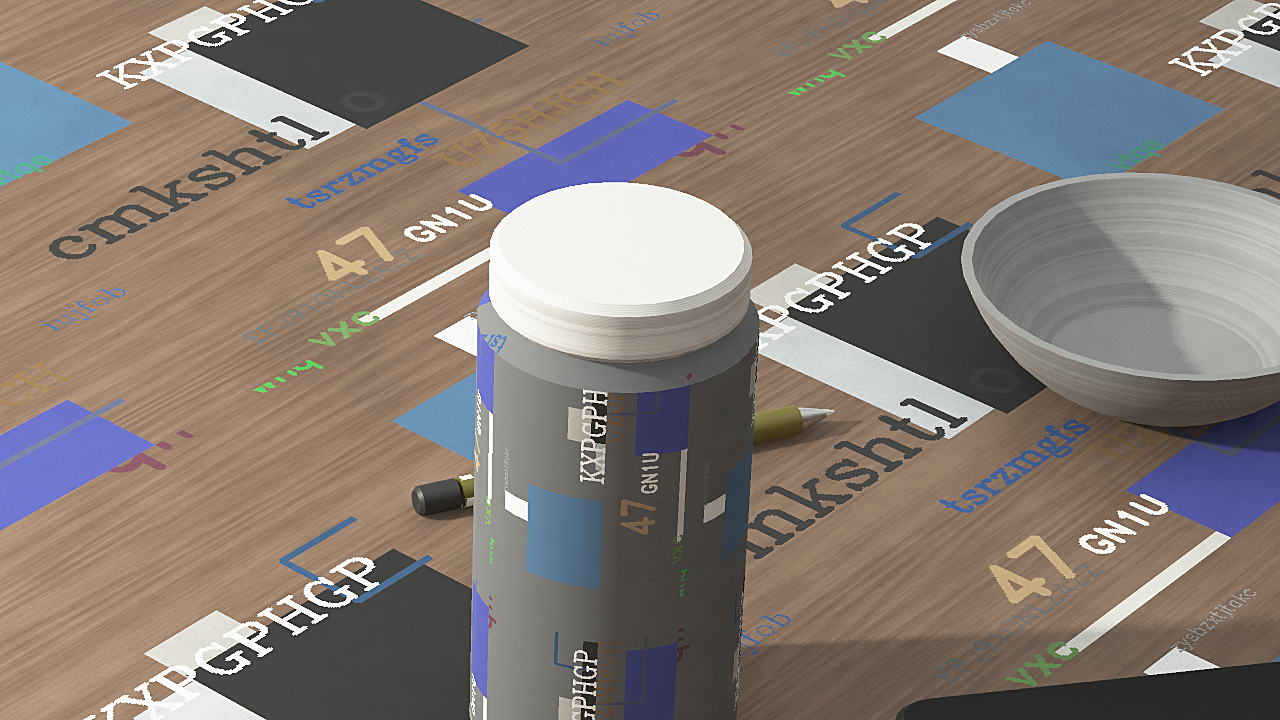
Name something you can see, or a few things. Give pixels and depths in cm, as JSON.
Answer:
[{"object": "bowl", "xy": [1136, 293], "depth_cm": 121.1}]

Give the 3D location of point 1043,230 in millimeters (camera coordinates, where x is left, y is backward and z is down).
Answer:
(-114, -1205, -36)

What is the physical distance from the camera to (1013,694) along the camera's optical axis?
104.0 cm

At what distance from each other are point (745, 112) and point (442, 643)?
11.67 inches

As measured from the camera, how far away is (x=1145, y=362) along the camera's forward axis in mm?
1183

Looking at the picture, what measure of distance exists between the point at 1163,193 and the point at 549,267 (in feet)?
1.025

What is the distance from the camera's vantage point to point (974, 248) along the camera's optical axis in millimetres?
1177

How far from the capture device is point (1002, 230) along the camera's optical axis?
3.919ft

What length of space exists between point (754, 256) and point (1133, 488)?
0.152m

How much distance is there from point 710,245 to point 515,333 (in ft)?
0.159

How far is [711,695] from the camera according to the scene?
100.5cm

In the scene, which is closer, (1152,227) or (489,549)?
(489,549)

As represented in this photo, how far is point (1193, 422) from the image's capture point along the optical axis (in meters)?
1.146

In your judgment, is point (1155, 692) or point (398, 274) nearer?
point (1155, 692)

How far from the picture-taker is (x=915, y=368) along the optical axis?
3.885 ft

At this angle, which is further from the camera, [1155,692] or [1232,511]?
[1232,511]

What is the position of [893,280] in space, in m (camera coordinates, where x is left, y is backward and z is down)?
(-0.073, -1.225, -0.023)

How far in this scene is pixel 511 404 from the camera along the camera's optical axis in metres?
0.961
